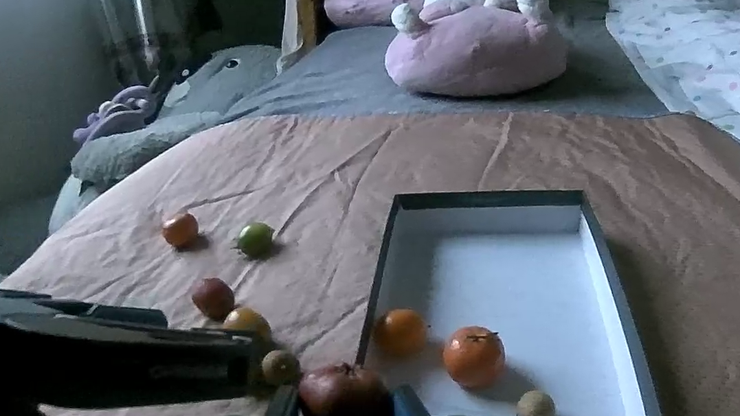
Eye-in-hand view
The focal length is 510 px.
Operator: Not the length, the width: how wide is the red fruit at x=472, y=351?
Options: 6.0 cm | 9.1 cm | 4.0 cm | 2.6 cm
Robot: 4.0 cm
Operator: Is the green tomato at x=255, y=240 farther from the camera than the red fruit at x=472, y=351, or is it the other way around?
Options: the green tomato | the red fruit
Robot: the green tomato
